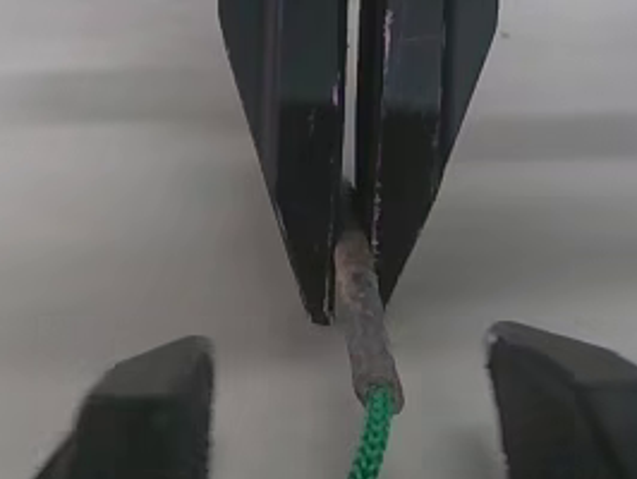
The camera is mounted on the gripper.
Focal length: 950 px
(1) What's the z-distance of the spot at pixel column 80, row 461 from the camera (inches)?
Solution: 3 in.
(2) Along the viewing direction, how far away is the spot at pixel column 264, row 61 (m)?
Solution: 0.12 m.
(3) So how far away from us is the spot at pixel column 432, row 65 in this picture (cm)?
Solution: 11 cm.
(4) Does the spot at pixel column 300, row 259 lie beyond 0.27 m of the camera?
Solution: No.
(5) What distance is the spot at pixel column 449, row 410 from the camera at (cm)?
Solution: 11 cm.
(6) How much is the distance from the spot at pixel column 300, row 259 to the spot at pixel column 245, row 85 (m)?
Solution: 0.02 m.
